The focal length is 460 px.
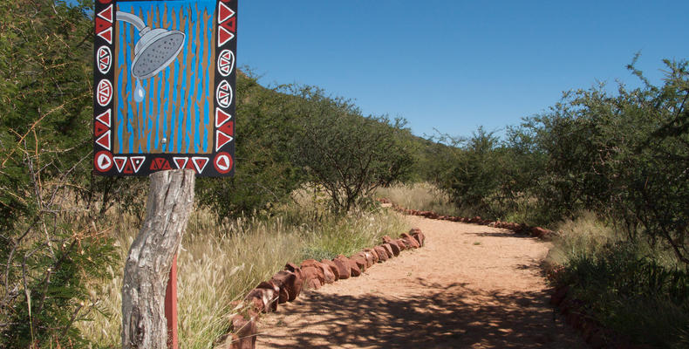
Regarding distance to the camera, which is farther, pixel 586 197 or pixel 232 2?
pixel 586 197

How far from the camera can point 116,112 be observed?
312cm

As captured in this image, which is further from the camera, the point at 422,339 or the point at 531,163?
the point at 531,163

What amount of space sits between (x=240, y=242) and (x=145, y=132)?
2980 millimetres

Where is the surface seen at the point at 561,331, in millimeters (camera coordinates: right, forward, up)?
(2166, 4621, -1565)

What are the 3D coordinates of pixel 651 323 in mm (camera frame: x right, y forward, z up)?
(2369, 3562, -1146)

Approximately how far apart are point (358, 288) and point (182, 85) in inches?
161

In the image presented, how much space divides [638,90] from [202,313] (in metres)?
8.99

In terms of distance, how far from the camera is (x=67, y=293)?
2.67 meters

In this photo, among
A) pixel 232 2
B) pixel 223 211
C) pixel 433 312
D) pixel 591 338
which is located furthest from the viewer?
pixel 223 211

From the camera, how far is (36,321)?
2537 mm

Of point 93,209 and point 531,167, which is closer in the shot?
point 93,209

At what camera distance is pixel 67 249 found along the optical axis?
106 inches

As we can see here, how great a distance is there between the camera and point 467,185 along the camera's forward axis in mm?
16047

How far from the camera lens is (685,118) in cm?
395

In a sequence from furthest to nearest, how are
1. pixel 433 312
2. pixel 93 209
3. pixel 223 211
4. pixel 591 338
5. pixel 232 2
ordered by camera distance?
pixel 223 211 → pixel 93 209 → pixel 433 312 → pixel 591 338 → pixel 232 2

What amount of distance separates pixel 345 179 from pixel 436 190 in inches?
402

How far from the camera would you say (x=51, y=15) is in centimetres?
601

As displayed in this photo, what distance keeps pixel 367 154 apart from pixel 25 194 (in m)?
6.54

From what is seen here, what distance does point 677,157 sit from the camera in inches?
157

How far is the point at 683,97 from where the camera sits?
4496 mm

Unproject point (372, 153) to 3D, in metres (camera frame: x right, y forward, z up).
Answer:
(0.60, 9.76, 0.43)

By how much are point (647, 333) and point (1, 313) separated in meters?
4.43
